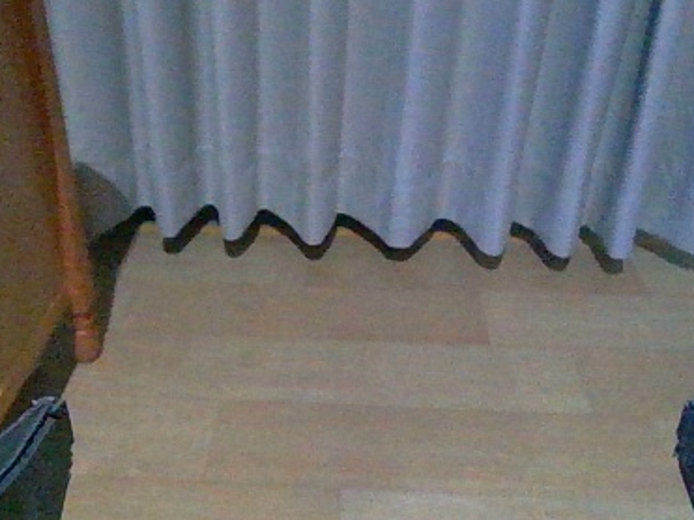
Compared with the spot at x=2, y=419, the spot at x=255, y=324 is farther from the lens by 11.3 inches.
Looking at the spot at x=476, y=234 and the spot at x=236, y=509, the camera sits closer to the spot at x=236, y=509.
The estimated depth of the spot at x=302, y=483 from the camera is 31.0 inches.
